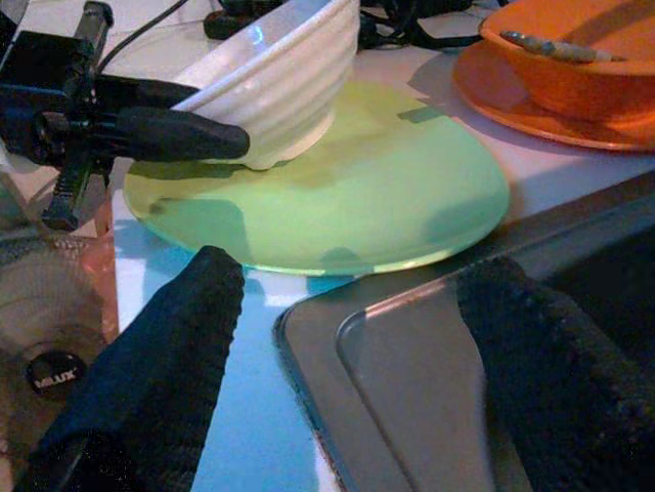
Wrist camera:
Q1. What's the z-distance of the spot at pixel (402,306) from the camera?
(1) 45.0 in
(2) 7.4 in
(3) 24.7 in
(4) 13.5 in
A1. 2

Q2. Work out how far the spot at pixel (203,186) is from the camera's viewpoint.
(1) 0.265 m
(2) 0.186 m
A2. 1

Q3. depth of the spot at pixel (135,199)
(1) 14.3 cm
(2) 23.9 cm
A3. 2

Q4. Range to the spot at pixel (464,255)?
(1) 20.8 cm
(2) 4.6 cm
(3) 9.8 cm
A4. 1

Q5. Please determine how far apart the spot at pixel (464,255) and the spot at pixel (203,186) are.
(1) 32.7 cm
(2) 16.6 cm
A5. 2

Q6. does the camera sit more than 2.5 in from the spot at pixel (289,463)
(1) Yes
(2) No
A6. 1

